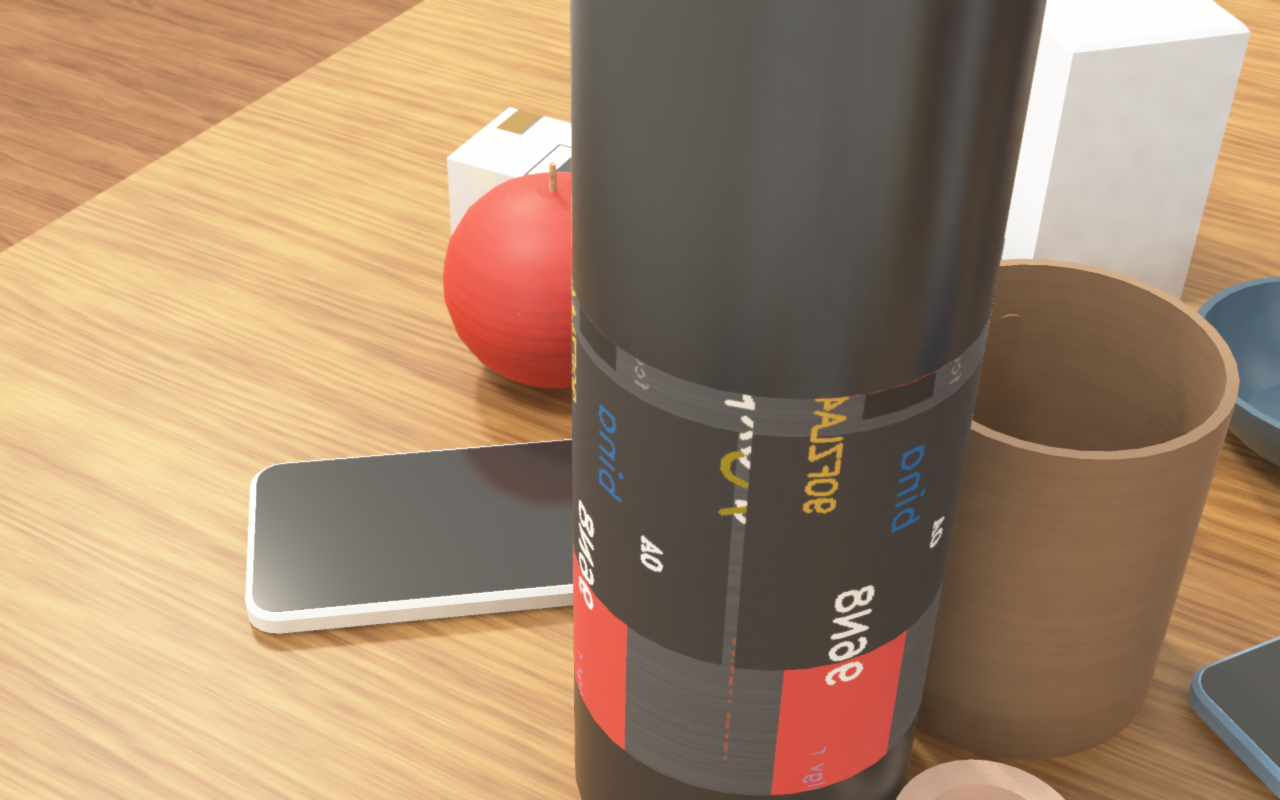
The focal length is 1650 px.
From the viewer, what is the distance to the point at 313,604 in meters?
0.472

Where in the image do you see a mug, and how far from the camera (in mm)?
[1069,521], 391 mm

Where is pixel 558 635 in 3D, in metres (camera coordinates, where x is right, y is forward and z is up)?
(-0.023, 0.476, -0.068)

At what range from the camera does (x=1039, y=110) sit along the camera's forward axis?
0.563 metres

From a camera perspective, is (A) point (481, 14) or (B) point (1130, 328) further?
(A) point (481, 14)

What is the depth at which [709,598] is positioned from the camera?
34.6cm

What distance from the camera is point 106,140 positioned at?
2269 mm

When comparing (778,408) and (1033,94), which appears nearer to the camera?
(778,408)

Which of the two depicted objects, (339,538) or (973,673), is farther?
(339,538)

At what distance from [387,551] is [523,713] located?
7.1 centimetres

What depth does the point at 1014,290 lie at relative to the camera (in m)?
0.450

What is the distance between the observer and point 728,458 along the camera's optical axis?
0.322 m

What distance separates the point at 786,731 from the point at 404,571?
0.510 feet

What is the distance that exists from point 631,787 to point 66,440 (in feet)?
0.816

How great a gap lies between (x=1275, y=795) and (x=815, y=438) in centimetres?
20.2

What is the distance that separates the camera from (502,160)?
613 millimetres

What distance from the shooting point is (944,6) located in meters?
0.268

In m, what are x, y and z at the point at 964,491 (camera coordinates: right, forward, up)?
(0.078, 0.398, -0.022)
